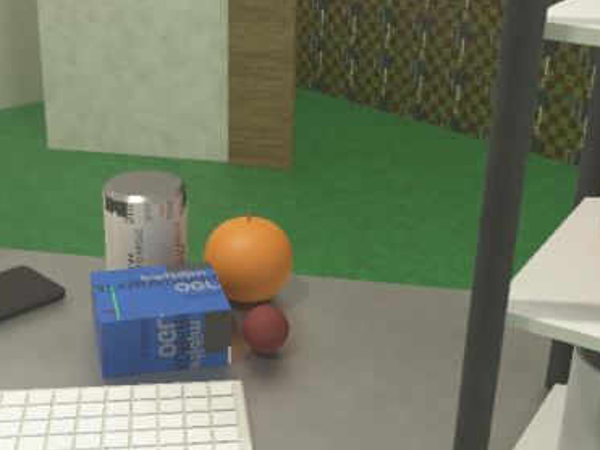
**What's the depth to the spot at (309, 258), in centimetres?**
297.1

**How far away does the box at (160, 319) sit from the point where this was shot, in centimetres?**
75.0

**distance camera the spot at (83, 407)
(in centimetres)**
69.1

